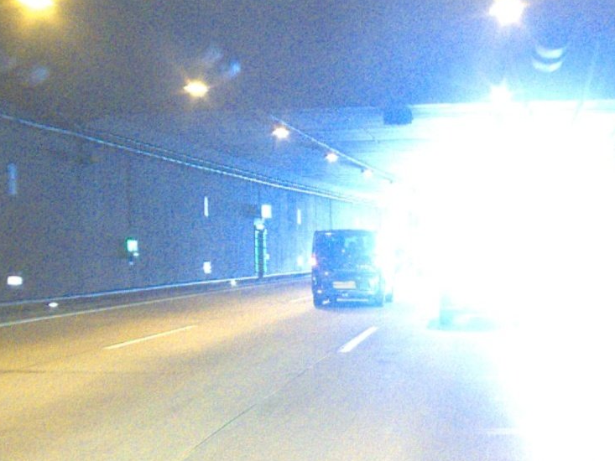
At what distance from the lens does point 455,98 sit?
34764mm

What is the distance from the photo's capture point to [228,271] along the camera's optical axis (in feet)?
183

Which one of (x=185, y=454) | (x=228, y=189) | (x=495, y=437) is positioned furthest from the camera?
(x=228, y=189)

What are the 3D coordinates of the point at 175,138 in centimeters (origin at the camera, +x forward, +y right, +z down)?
(4385, -411, -277)

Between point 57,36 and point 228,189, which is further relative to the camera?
point 228,189

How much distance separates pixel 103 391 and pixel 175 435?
11.9 feet

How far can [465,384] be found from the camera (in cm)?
1534

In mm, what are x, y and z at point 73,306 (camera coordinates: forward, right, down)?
(33174, -5506, 1724)

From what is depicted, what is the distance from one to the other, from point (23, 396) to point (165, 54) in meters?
17.2

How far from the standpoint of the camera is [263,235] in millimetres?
63007

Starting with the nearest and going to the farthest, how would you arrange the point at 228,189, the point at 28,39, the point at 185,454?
the point at 185,454 < the point at 28,39 < the point at 228,189

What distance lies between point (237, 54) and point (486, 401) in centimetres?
1537

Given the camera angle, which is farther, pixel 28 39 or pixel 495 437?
pixel 28 39

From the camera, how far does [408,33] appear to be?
2831cm

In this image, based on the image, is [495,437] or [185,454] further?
[495,437]

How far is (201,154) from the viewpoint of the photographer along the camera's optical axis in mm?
49432

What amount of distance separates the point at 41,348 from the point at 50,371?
402 centimetres

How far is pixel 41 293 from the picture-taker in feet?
113

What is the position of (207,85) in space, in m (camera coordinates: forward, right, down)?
(29.41, -2.09, -2.93)

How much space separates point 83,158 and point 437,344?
60.9 feet

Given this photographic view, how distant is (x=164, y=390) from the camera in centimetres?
1493

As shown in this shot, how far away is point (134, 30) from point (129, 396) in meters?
14.1

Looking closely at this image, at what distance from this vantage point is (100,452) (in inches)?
403
